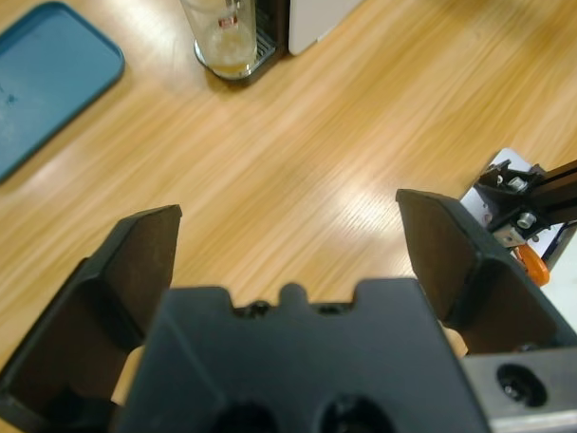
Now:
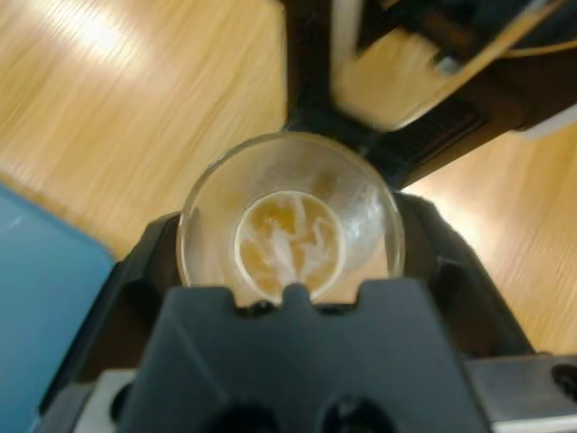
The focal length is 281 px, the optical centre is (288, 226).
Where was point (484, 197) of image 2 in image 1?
[332, 75]
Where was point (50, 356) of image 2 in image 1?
[77, 98]
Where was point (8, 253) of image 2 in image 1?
[71, 48]
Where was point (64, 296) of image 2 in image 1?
[93, 72]
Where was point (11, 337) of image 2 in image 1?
[59, 86]
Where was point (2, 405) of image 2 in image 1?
[41, 118]
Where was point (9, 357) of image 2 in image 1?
[55, 95]
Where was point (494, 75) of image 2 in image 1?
out of view
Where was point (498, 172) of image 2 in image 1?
[344, 64]
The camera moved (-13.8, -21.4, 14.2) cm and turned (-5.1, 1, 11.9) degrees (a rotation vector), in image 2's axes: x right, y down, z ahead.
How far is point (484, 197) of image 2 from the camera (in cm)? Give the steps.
Same point in image 1: (332, 75)
Lens distortion: small
With the camera's turn undone = (332, 75) rotated by (5.1, -1, -11.9) degrees = (293, 36)
Parallax in x = 293 - 484 = -191 px
Pixels from centre = 293 - 288 = 5 px
Depth = (focal length * move right - pixels from centre * move ahead) / parallax = (281 * (-13.8) - 5 * 14.2) / (-191) = (-3877.8 - 71) / (-191) = -3948.8 / (-191) = 20.7 cm
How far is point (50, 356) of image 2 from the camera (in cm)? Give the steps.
Same point in image 1: (77, 98)
Lens distortion: small
With the camera's turn undone = (77, 98) rotated by (5.1, -1, -11.9) degrees = (35, 115)
Parallax in y = 115 - 356 = -241 px
Pixels from centre = 115 - 226 = -111 px
Depth = (focal length * move down - pixels from centre * move ahead) / parallax = (281 * (-21.4) - (-111) * 14.2) / (-241) = (-6013.4 - (-1576.2)) / (-241) = -4437.2 / (-241) = 18.4 cm
